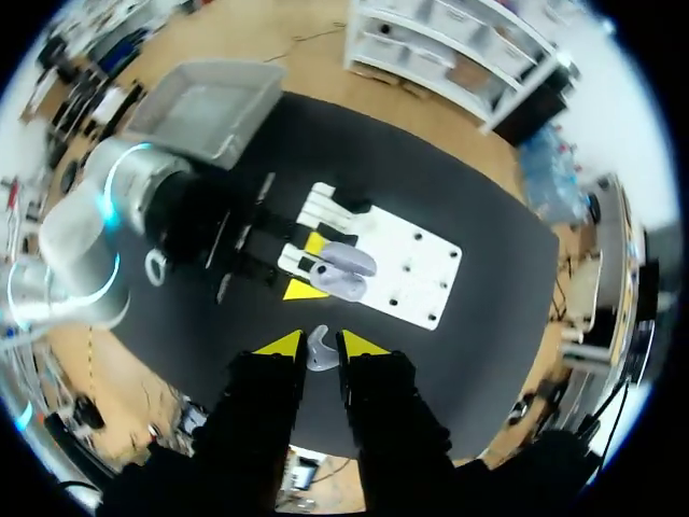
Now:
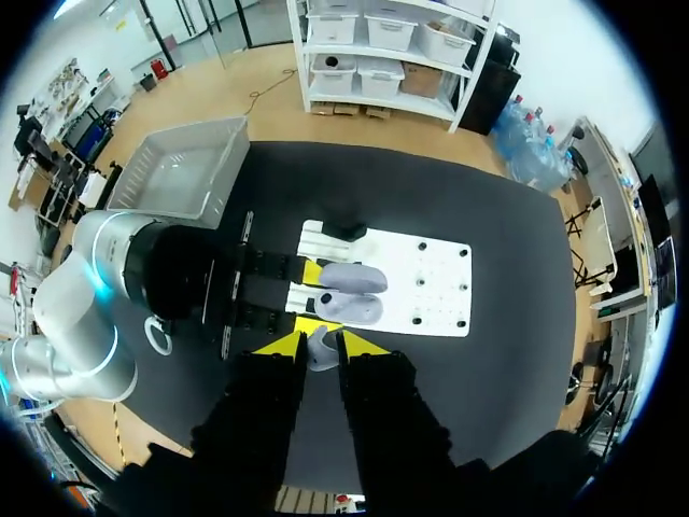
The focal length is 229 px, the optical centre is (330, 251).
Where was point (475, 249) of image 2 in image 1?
[466, 254]
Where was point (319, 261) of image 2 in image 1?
[321, 227]
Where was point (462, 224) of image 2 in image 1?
[462, 227]
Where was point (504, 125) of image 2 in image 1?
[535, 144]
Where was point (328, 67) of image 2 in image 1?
[380, 33]
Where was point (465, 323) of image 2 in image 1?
[436, 318]
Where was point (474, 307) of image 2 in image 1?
[448, 306]
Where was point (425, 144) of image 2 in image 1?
[453, 135]
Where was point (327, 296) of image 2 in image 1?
[323, 268]
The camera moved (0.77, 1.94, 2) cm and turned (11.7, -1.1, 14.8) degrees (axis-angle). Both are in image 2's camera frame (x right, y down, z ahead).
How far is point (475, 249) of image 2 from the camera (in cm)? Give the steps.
Same point in image 1: (466, 254)
Lens distortion: too large to triangulate
Depth ~ 35.6 cm
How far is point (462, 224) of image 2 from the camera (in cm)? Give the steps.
Same point in image 1: (462, 227)
Lens distortion: too large to triangulate
Depth ~ 37.3 cm
